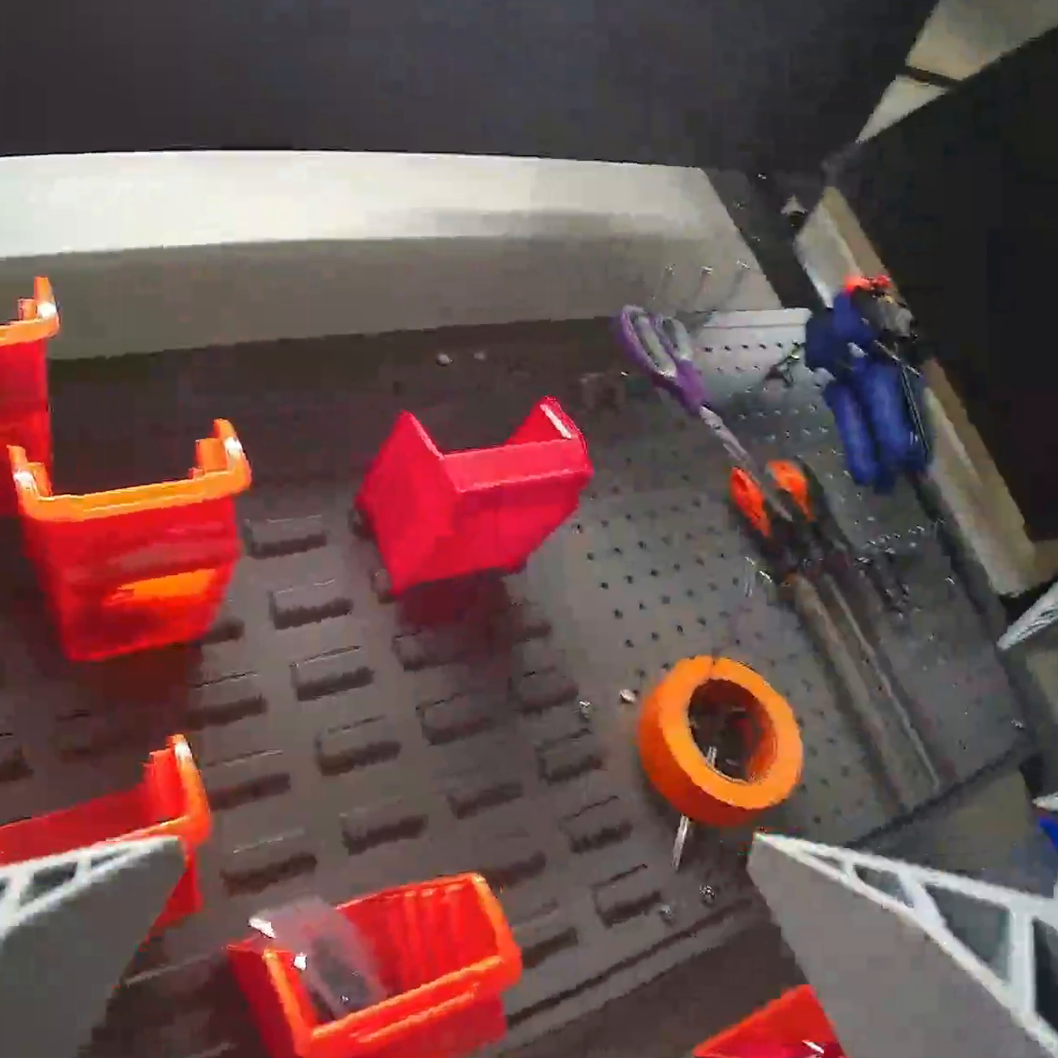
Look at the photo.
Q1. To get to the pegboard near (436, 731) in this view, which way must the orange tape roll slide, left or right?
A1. left

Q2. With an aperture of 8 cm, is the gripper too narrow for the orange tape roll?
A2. Yes.

